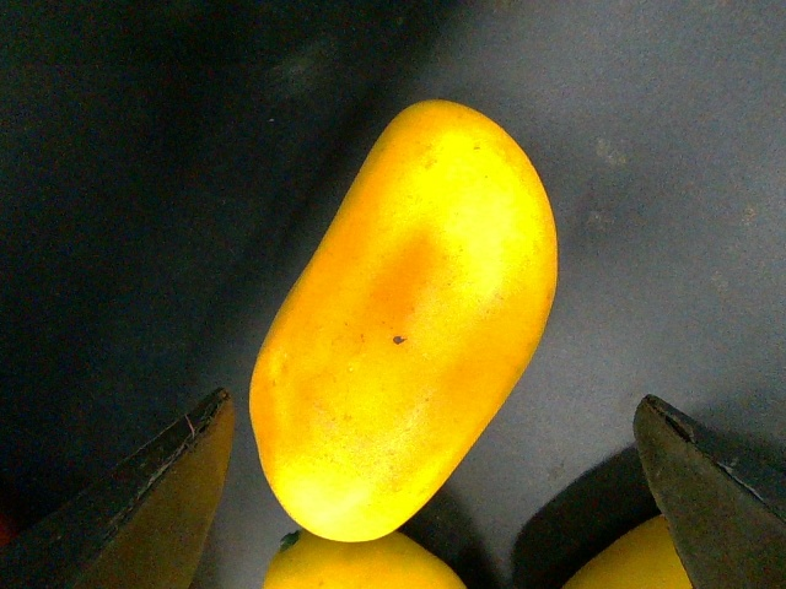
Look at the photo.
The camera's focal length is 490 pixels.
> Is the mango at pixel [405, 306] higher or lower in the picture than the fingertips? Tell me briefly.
The mango at pixel [405, 306] is higher in the picture.
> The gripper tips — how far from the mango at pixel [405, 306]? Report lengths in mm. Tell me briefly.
The mango at pixel [405, 306] lies roughly 23 mm from the fingertips.
